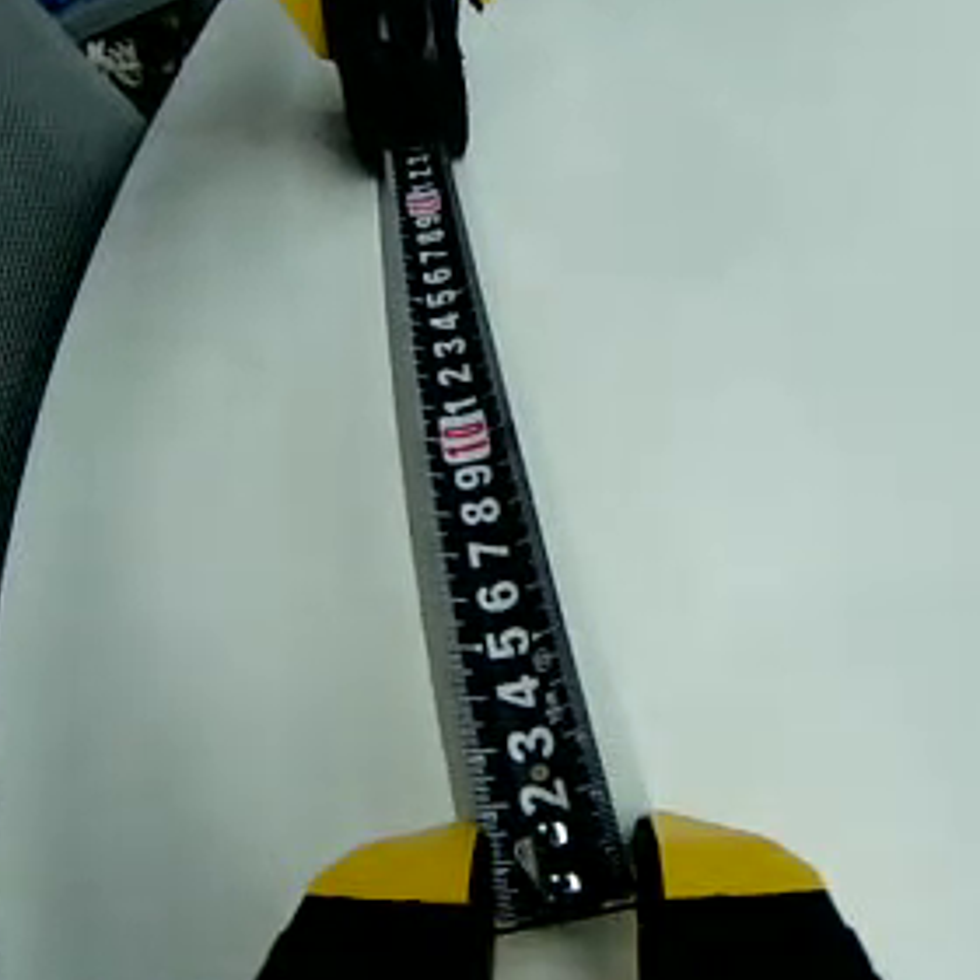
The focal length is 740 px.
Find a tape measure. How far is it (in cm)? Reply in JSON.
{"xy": [509, 694], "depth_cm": 12.8}
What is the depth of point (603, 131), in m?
0.266
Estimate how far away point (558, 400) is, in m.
0.187
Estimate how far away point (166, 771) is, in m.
0.133
